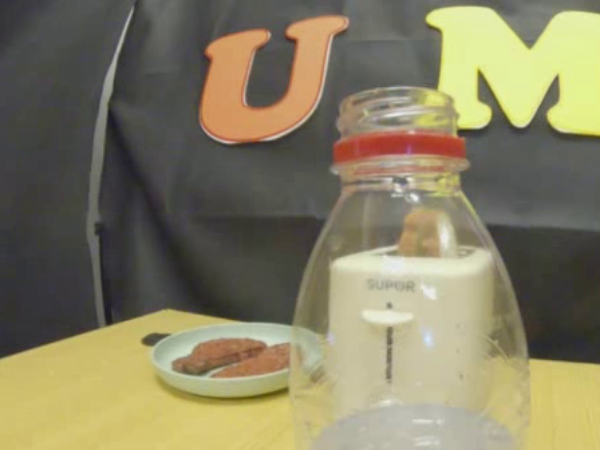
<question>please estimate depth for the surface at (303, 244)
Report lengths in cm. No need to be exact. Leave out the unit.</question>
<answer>72</answer>
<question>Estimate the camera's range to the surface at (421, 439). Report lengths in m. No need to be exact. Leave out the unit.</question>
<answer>0.08</answer>
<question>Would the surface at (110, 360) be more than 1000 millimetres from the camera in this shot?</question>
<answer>No</answer>
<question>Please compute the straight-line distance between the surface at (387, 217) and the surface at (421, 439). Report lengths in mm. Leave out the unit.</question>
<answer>57</answer>
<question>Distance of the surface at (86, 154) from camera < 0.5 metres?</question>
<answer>No</answer>
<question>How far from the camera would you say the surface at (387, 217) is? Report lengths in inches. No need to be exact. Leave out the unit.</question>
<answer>4</answer>
